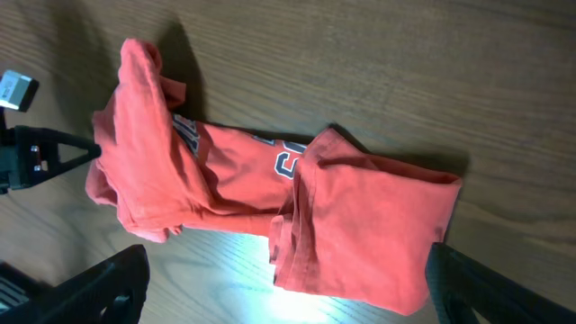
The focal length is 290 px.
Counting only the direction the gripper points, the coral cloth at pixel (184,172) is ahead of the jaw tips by 24 cm.
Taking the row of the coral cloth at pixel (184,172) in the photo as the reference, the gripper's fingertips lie below it.
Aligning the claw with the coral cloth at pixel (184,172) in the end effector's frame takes 12 cm to the left and 9 cm down.
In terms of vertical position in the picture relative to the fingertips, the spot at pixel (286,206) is further up.
